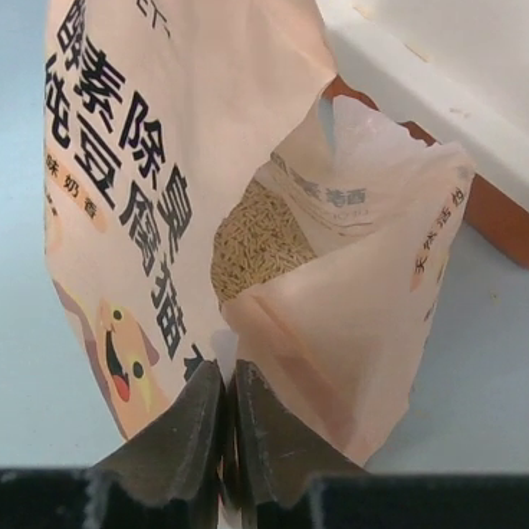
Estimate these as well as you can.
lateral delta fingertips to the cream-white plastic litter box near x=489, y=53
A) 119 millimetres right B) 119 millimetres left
A) 119 millimetres right

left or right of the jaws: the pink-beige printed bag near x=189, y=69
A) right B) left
B) left

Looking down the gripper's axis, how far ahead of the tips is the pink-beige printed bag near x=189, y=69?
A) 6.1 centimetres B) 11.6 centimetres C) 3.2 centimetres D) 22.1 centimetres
A) 6.1 centimetres

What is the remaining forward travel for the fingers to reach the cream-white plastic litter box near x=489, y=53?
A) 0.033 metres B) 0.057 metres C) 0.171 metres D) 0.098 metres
C) 0.171 metres

